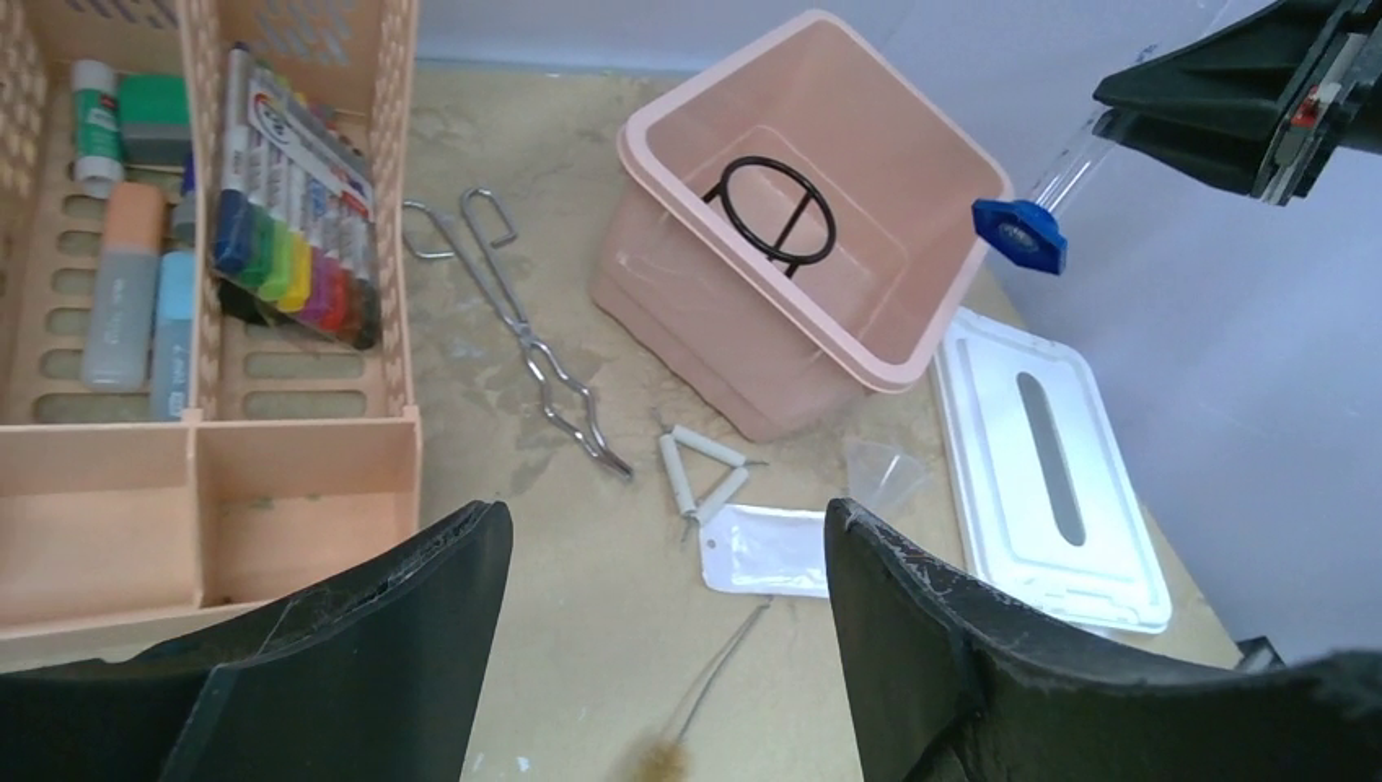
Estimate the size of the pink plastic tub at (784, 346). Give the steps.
Real size ≈ 21.3 cm
Edges: (652, 103), (933, 352)
Size in pixels = √((933 − 652)² + (352 − 103)²) = 375 px
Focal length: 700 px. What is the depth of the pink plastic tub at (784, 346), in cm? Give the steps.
Depth = focal length × real size / size in pixels = 700 × 21.3 / 375 = 39.8 cm
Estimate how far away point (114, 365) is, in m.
0.33
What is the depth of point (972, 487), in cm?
55.9
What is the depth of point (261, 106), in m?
0.35
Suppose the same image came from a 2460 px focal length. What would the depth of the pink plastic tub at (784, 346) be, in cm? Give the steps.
Depth = focal length × real size / size in pixels = 2460 × 21.3 / 375 = 139.7 cm
